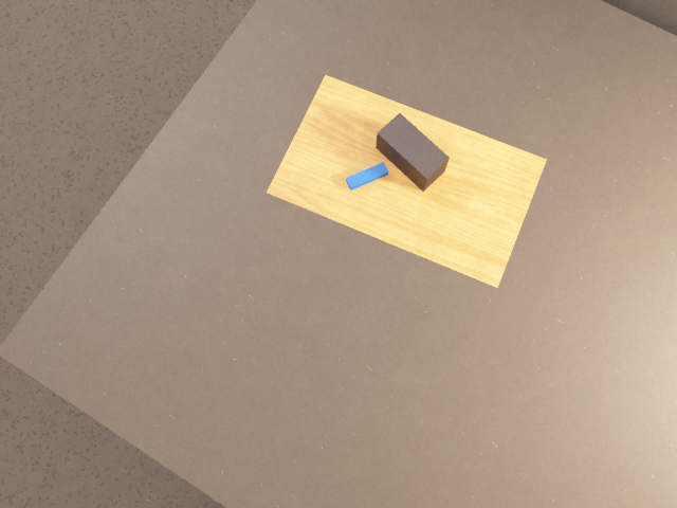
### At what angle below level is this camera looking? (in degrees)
74

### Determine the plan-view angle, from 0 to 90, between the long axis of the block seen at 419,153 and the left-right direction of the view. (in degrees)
46

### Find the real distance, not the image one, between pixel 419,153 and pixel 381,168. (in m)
0.08

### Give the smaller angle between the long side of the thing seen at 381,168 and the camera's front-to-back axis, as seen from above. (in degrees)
69

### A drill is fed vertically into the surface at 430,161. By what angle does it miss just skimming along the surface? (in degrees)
90

